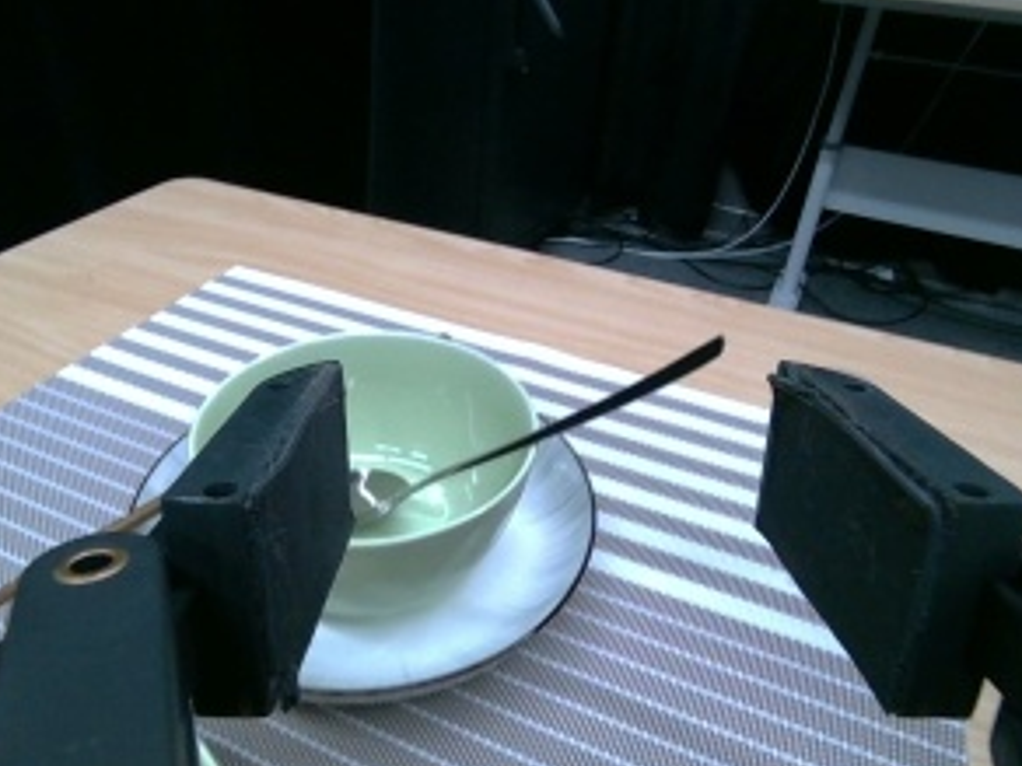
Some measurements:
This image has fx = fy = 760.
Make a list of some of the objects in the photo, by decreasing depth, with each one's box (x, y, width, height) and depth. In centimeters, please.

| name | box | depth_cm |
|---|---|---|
| light green bowl | [189, 332, 347, 284] | 32.3 |
| white plate | [136, 437, 459, 266] | 30.2 |

